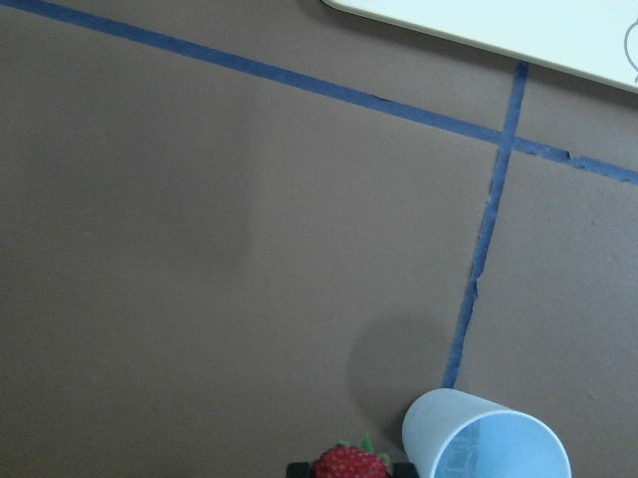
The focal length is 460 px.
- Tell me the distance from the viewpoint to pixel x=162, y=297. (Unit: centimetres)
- 30.2 centimetres
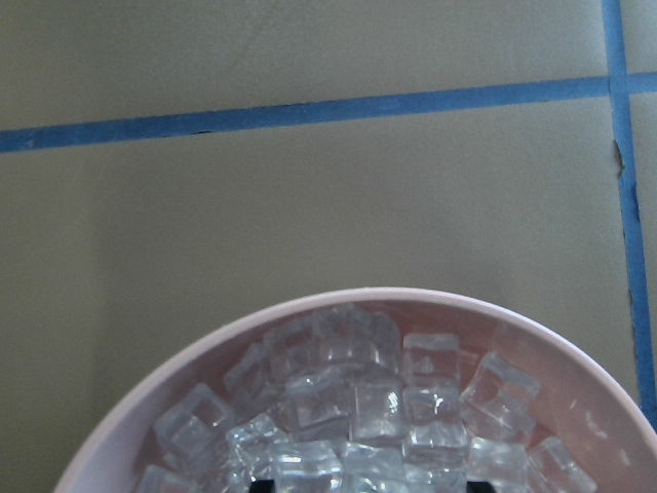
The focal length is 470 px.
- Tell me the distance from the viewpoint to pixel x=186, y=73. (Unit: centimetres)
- 22.5 centimetres
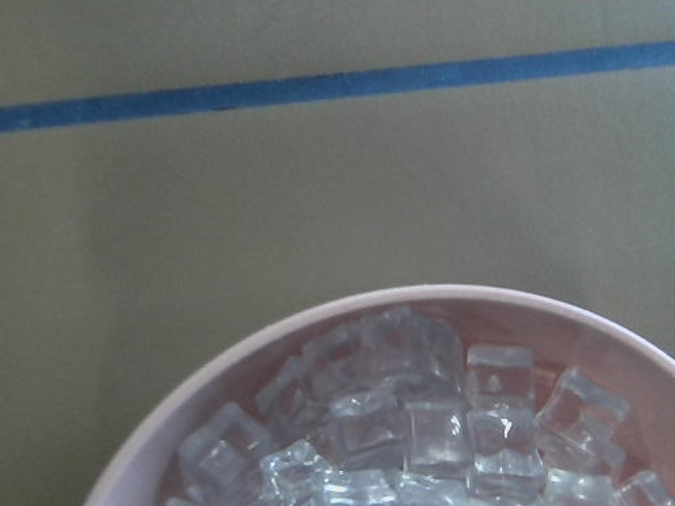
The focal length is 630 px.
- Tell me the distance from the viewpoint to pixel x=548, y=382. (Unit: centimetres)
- 21.0 centimetres
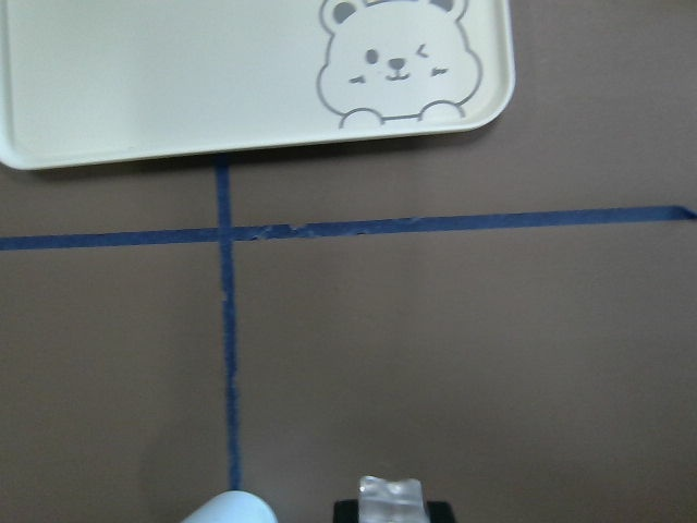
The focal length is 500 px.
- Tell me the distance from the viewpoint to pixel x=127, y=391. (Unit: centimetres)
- 36.7 centimetres
